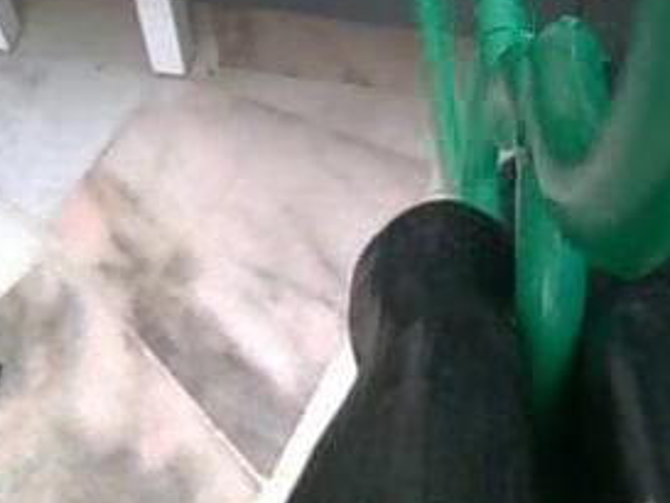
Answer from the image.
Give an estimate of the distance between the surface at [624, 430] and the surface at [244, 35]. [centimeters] 101.7 cm
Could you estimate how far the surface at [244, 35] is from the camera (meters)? 1.045 m
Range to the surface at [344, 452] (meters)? 0.065 m
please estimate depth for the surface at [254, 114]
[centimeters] 99.1 cm
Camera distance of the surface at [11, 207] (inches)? 37.3 in
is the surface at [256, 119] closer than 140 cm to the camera yep
